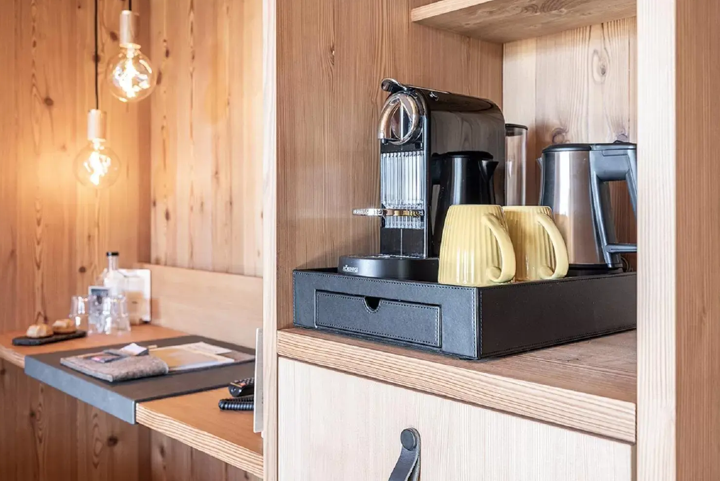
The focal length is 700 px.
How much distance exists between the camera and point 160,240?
2848mm

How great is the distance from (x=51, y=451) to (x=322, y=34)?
212 centimetres

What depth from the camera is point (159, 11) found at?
111 inches

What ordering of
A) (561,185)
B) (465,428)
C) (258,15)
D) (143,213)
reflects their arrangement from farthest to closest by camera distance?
(143,213), (258,15), (561,185), (465,428)

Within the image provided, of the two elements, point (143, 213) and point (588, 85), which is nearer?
point (588, 85)

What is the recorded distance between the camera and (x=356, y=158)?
114 centimetres

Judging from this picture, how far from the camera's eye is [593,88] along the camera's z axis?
4.09 ft

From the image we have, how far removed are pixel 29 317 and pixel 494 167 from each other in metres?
2.02

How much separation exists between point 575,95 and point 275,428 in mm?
791

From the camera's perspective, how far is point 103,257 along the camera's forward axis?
2731 millimetres

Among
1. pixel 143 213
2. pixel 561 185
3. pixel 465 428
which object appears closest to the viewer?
pixel 465 428

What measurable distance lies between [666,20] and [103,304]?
226 centimetres

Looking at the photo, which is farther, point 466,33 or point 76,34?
point 76,34

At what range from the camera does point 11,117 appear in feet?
8.12

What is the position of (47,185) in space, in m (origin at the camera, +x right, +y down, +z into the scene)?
(-1.15, -0.20, 2.57)

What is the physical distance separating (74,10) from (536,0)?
2129 mm

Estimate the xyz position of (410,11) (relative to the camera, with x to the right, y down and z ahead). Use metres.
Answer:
(0.09, -0.39, 1.18)

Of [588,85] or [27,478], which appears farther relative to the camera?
[27,478]

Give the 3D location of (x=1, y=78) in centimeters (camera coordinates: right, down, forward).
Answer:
(-126, -57, 245)

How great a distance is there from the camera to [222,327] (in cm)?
236

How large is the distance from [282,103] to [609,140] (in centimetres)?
59

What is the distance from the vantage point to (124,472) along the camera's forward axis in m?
2.70

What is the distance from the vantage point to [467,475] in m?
0.78
